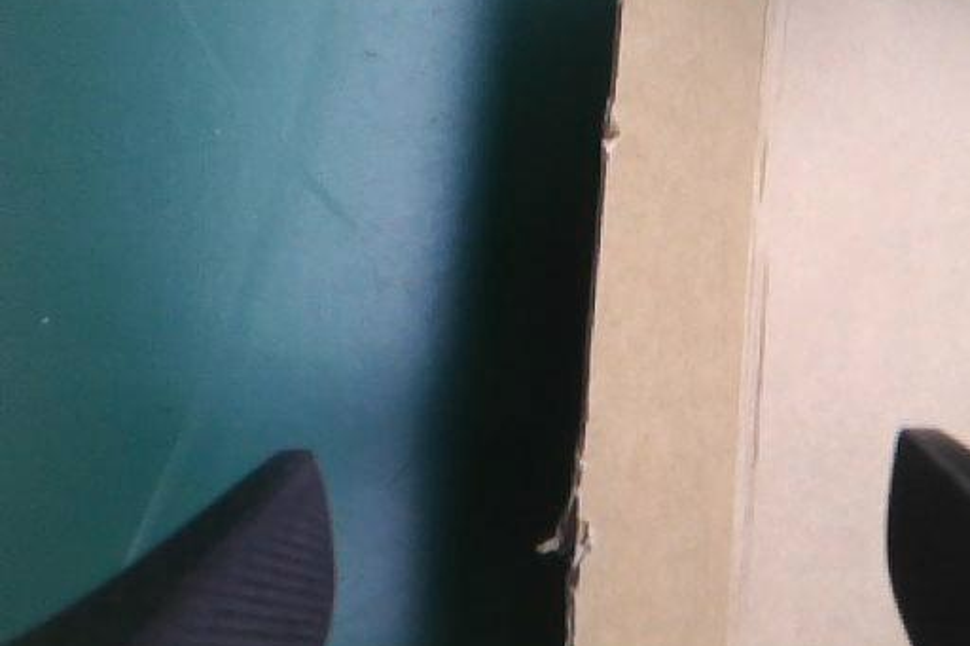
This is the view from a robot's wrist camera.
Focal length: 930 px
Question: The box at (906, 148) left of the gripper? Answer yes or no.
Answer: No

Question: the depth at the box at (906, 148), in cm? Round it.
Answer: Around 32 centimetres

